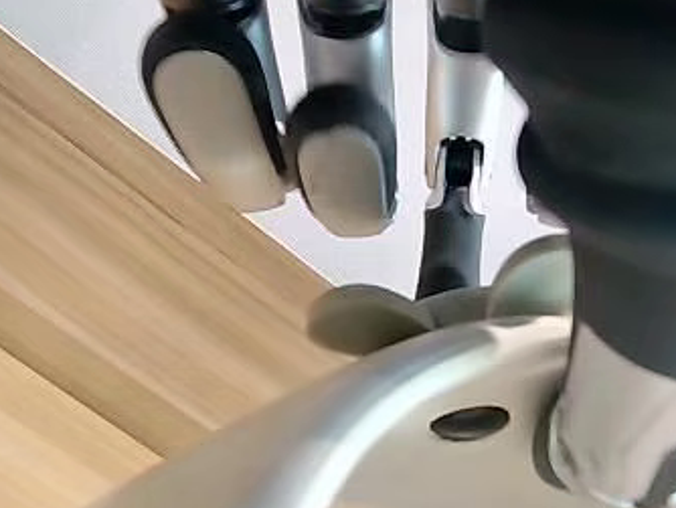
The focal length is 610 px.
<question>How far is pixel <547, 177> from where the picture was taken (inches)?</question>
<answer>About 2.3 inches.</answer>
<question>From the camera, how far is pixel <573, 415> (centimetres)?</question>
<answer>The camera is 7.6 centimetres from pixel <573, 415>.</answer>
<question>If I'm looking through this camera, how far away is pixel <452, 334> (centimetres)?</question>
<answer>I'd say 8.0 centimetres.</answer>
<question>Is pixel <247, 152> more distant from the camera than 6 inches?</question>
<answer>nope</answer>
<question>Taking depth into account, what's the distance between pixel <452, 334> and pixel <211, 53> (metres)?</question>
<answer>roughly 0.049 metres</answer>
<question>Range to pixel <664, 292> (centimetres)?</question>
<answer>Estimated at 5.5 centimetres.</answer>
